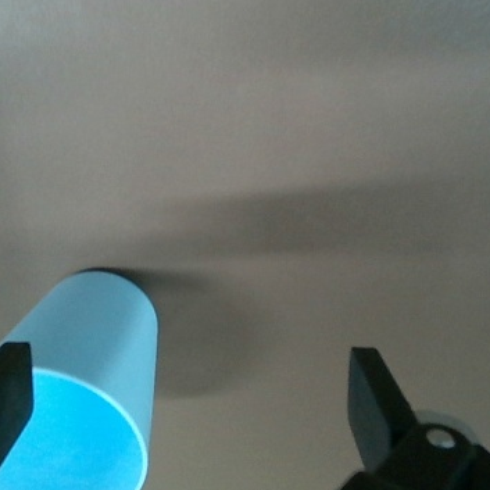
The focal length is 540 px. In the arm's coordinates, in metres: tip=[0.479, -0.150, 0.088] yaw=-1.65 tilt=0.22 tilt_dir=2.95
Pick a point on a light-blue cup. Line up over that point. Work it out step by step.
Light-blue cup: pixel (96, 349)
Going straight down, the gripper lands at: (207, 242)
Error right in the image ≈ -0.040 m
Error up in the image ≈ -0.016 m
Image right, in the arm's axes = (cos(yaw), sin(yaw)) = (cos(-1.65), sin(-1.65)) = (-0.079, -0.997)
Image up, in the arm's axes = (-sin(yaw), cos(yaw)) = (0.997, -0.079)
Move = error right × image right + error up × image up = -0.040 × (-0.079, -0.997) + (-0.016) × (0.997, -0.079) = (-0.013, 0.041) m
Goal = tip + move = (0.479, -0.150) + (-0.013, 0.041) = (0.466, -0.109) m
Length of the move = √((-0.013)² + 0.041²) = 0.043 m
Already lined up (within 0.02 m)? 0.043 ≥ 0.02, so no
